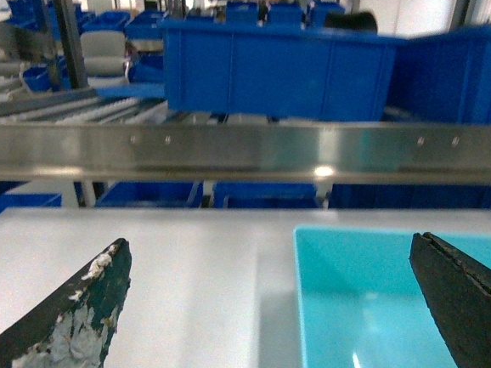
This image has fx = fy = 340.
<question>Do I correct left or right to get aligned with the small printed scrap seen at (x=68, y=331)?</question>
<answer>left</answer>
